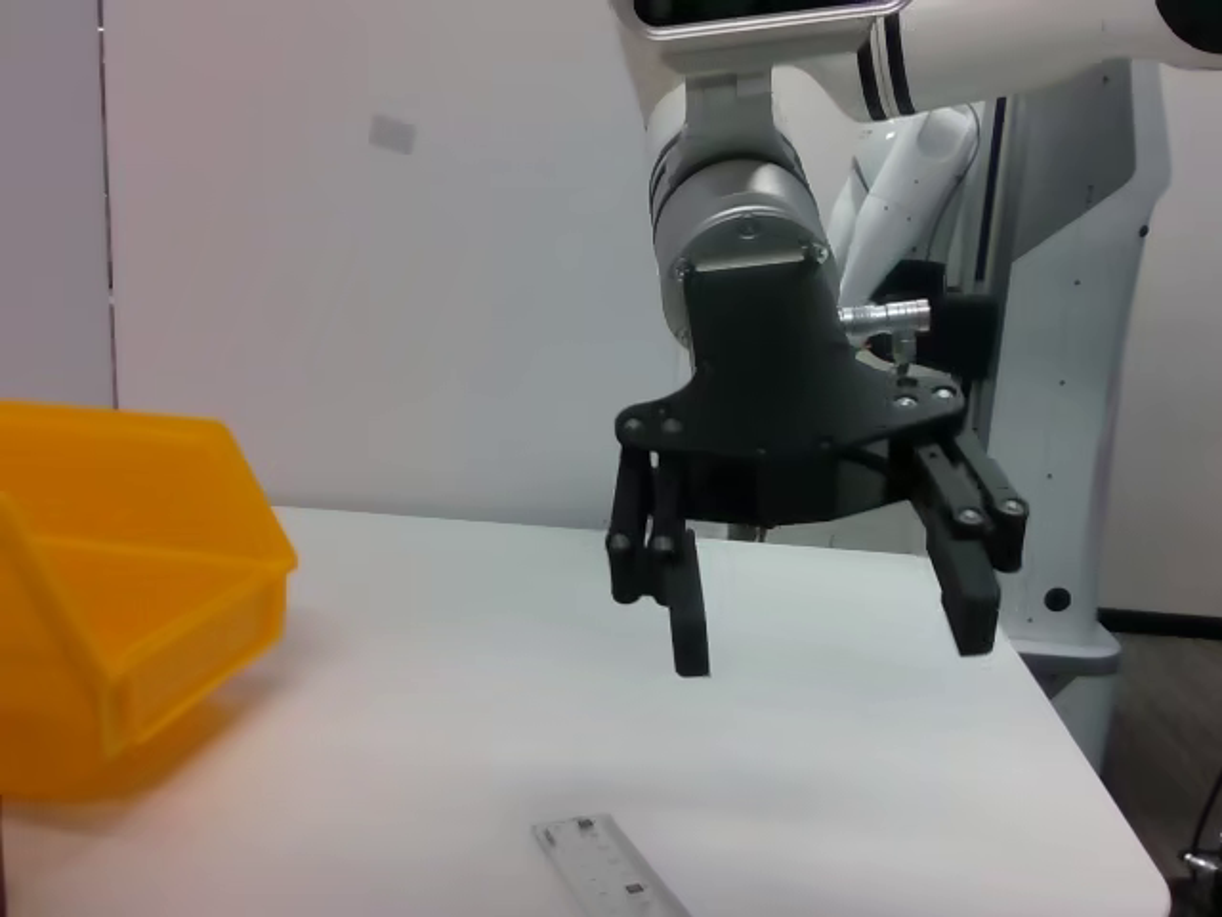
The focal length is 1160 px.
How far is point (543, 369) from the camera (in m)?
0.819
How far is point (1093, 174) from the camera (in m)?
1.871
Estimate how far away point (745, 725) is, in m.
0.522
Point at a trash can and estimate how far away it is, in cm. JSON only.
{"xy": [117, 631], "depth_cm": 52.3}
